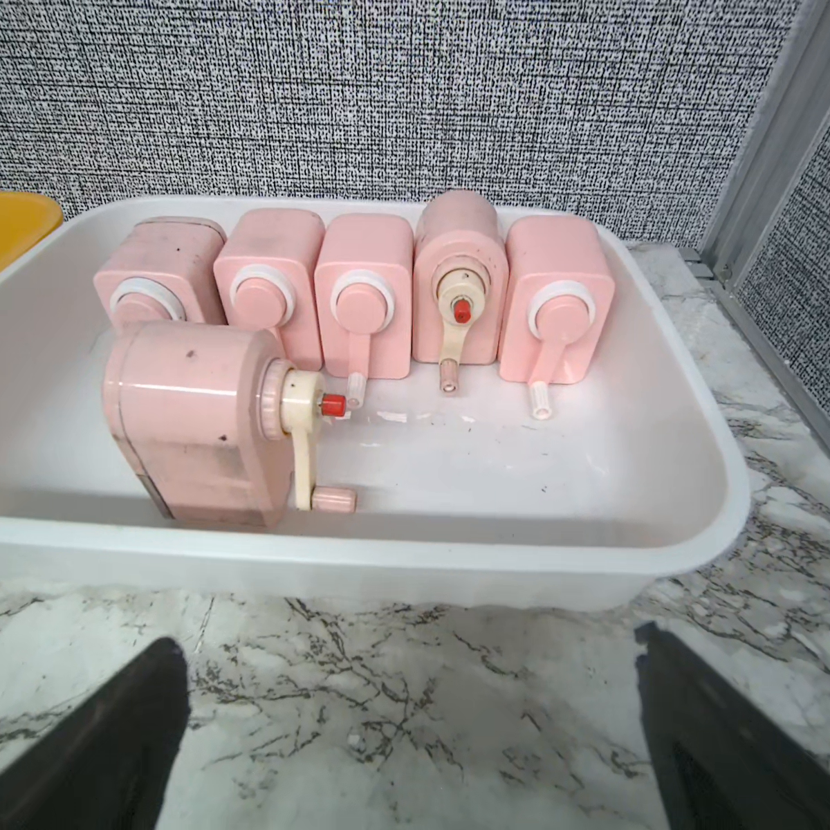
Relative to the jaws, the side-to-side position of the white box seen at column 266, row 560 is 0.047 m left.
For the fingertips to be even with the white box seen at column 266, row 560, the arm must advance 0.048 m.
